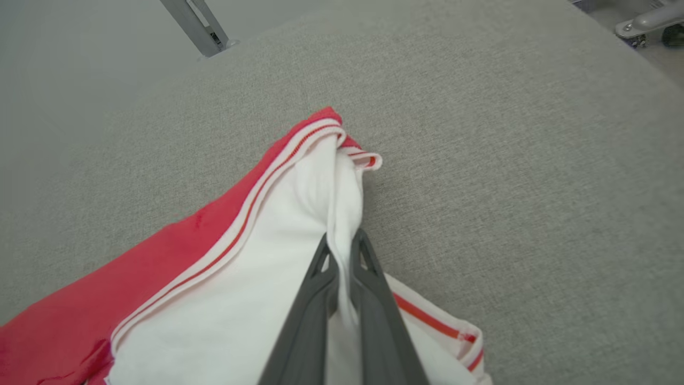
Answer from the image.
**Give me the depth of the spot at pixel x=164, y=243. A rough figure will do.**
about 16 centimetres

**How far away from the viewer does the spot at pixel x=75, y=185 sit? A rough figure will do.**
about 24 centimetres

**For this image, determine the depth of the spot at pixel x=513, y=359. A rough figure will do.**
about 11 centimetres

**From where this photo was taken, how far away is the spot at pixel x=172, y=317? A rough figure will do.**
about 13 centimetres

